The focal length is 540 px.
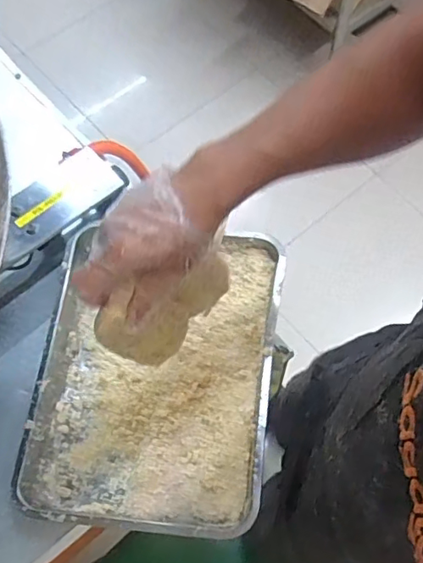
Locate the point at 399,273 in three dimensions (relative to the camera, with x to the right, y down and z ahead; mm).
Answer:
(533, -7, 1526)

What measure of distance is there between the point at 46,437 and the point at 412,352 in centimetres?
49.5

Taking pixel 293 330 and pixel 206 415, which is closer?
pixel 206 415

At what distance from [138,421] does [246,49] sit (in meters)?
1.944

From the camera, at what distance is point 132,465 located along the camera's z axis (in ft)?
2.111

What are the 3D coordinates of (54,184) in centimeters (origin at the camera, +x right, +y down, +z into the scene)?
(-21.1, -12.0, 79.1)

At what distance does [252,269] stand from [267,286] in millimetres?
34

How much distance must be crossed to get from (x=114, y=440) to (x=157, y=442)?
0.200 feet

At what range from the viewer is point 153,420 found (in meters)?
0.660

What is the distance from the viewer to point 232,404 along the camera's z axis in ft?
2.123

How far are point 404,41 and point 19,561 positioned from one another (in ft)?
2.240

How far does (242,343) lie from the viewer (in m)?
0.685

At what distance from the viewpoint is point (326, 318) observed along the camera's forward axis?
1.602 meters

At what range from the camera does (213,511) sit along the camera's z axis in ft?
1.949

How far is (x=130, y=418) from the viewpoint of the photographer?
26.58 inches

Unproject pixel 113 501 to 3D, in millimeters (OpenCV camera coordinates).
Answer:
(-117, 269, 623)

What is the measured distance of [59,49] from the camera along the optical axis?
2414mm

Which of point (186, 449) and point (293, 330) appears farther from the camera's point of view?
point (293, 330)

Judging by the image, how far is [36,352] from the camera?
0.743 m

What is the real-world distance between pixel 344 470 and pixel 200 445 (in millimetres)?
261
